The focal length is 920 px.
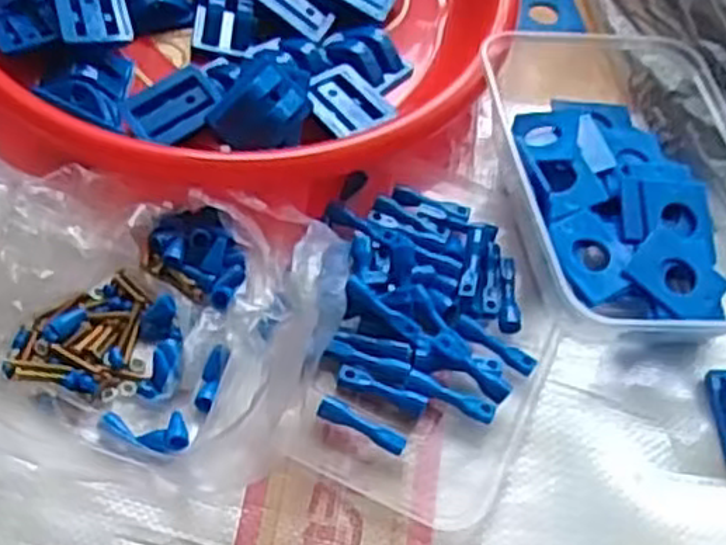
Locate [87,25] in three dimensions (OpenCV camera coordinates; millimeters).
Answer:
(-137, -122, 447)

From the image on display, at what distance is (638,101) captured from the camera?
0.512 m

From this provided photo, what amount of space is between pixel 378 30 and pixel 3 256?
23.4 centimetres

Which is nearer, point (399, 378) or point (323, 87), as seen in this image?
point (399, 378)

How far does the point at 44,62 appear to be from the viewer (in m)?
0.446

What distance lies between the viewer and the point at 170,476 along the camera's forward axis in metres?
0.336

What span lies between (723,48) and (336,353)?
9.78 inches

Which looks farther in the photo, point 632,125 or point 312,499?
point 632,125

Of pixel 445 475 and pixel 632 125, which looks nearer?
pixel 445 475

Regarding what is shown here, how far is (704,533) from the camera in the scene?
14.85 inches

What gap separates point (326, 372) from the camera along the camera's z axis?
1.261ft

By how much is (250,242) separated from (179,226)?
0.122ft

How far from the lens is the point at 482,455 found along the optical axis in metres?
0.380

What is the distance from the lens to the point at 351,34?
49.5 cm

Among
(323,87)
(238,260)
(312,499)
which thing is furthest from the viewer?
(323,87)

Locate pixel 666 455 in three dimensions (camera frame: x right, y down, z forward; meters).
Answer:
(0.122, 0.077, 0.397)

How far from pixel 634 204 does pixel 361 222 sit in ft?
0.421

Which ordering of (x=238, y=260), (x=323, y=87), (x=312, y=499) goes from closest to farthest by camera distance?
(x=312, y=499) < (x=238, y=260) < (x=323, y=87)

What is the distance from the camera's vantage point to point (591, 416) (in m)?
0.401

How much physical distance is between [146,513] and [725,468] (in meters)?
0.237

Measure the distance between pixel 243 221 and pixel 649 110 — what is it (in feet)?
0.755

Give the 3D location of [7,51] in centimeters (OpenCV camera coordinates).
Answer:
(-17.6, -11.0, 44.0)

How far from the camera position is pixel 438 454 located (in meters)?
0.379
